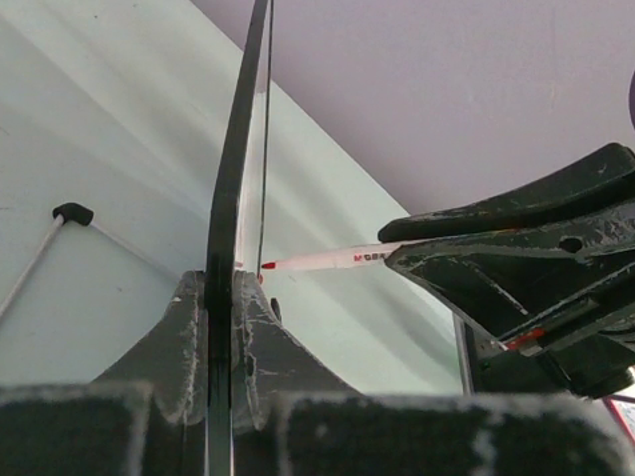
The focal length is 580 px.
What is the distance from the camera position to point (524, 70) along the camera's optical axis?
788 millimetres

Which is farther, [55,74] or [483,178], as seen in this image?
[483,178]

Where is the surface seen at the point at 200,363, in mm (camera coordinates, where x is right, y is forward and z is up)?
(-18, 88, -19)

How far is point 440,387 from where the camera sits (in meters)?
0.582

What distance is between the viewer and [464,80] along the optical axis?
2.624 ft

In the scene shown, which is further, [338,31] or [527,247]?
[338,31]

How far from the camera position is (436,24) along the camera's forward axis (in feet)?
2.516

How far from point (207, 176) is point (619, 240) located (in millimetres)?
320

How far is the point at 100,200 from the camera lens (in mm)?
368

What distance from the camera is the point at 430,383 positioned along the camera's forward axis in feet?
1.873

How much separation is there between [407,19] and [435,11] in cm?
3.6

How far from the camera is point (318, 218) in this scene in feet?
2.017

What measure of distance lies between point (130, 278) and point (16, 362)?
0.327 ft

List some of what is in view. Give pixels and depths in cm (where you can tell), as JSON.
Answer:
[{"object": "whiteboard", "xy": [244, 131]}, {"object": "marker", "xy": [320, 260], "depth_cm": 29.5}]

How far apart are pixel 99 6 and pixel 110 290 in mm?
347

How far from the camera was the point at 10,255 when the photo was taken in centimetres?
28.6

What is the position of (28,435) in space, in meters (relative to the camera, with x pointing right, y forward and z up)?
(-0.017, 0.031, -0.011)

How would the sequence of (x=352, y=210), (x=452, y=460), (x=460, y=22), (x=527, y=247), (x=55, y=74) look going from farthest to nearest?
(x=460, y=22), (x=352, y=210), (x=55, y=74), (x=527, y=247), (x=452, y=460)
